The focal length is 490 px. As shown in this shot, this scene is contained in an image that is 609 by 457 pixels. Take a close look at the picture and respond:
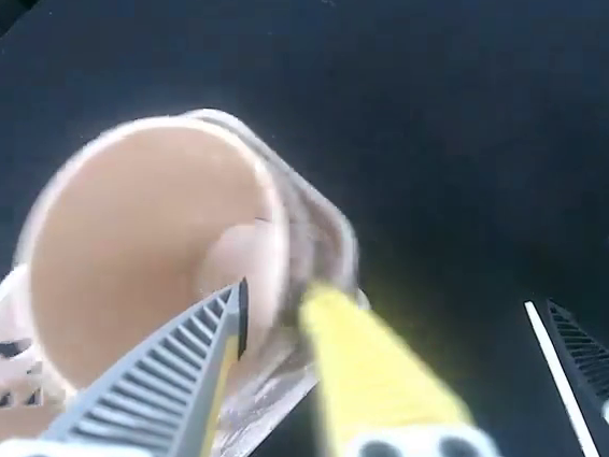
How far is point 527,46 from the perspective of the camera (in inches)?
12.58

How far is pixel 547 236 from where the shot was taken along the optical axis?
294 millimetres

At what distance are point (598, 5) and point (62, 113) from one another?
1.233 ft

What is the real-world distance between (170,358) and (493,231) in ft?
0.807

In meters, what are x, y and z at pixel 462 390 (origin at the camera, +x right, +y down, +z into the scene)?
(0.090, 0.092, 0.284)

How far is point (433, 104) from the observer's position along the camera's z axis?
31.9 cm

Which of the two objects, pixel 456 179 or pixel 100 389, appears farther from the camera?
pixel 456 179

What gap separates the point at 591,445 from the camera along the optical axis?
0.889 feet

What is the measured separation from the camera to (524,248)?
0.294 meters

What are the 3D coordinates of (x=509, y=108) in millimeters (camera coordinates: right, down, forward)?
(130, -76, 312)

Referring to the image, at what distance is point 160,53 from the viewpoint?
1.163 ft

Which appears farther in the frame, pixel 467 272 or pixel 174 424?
pixel 467 272

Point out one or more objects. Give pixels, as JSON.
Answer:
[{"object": "held paper cup", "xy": [146, 245]}]

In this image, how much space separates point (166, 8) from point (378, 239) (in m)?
0.234

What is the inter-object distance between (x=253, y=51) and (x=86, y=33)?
133mm

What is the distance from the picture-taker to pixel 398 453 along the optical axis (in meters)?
0.076

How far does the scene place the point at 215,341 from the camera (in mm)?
104
